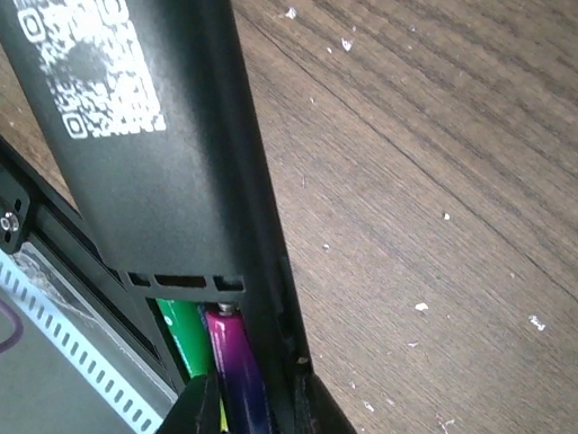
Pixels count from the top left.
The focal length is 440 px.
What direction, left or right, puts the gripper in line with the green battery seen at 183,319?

left

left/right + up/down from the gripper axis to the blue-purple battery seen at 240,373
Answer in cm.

0.7 left, 1.0 up

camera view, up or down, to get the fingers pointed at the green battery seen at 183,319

up

